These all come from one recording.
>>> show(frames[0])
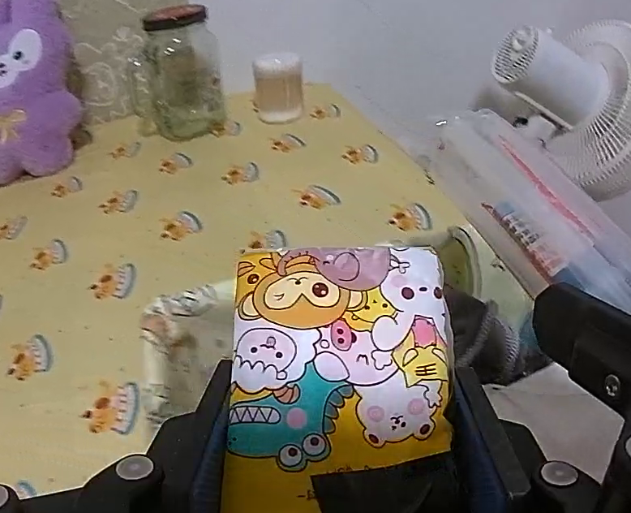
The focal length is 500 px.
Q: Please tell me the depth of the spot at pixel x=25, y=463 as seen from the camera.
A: around 23.0 centimetres
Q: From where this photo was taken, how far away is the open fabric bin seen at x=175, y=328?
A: around 18.3 centimetres
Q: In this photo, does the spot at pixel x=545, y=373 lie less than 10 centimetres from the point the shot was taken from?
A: nope
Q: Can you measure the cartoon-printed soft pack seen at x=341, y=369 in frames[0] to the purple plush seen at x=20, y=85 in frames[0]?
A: around 50.4 centimetres
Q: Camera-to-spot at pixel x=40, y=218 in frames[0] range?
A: around 42.3 centimetres
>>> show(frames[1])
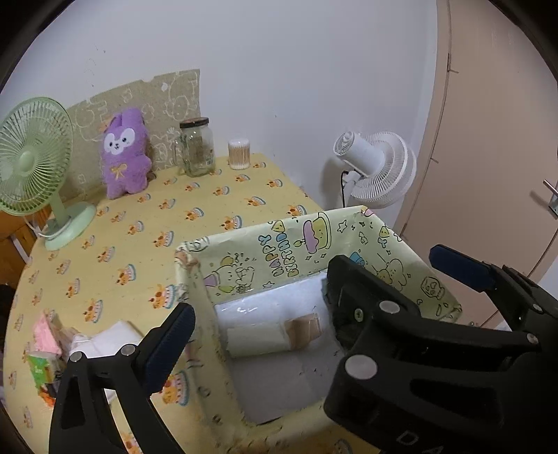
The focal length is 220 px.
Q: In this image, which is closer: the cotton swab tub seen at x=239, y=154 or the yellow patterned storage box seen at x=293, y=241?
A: the yellow patterned storage box
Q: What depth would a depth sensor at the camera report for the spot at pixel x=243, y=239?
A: around 17.6 centimetres
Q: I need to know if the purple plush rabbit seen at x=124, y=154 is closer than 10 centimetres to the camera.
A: nope
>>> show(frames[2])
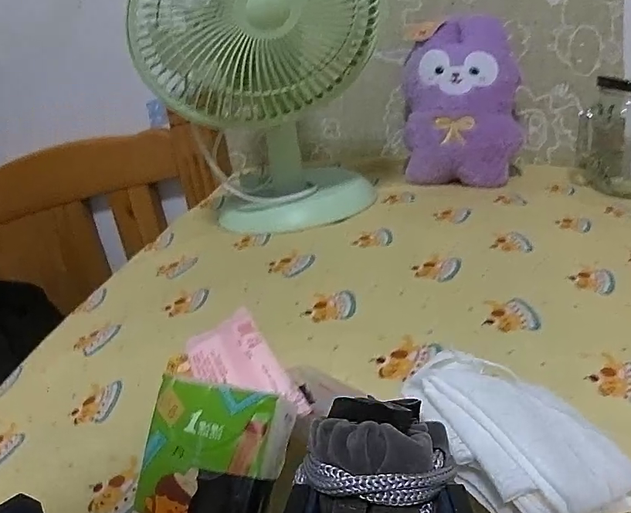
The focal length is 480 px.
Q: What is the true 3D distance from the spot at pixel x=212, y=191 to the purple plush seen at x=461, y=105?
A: around 36.7 centimetres
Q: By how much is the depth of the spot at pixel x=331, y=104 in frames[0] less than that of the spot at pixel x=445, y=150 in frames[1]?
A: 15.4 centimetres
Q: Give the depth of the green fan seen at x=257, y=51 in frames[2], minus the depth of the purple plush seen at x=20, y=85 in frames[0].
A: -8.1 centimetres
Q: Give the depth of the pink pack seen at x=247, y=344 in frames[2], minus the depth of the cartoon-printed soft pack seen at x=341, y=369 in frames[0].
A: 11.8 centimetres
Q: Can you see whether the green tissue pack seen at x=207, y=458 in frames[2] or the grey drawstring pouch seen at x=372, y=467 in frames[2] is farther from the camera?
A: the green tissue pack
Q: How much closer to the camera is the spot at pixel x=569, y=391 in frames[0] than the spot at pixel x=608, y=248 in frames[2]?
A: 17.8 centimetres
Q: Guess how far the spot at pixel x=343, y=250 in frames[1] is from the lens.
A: around 23.9 centimetres
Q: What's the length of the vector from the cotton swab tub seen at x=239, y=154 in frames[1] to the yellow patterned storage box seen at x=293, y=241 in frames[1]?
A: around 38.4 centimetres
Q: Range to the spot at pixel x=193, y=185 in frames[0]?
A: around 45.1 centimetres
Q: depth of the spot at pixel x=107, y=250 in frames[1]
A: around 28.1 centimetres
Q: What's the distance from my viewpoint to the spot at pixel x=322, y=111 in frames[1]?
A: around 61.9 centimetres
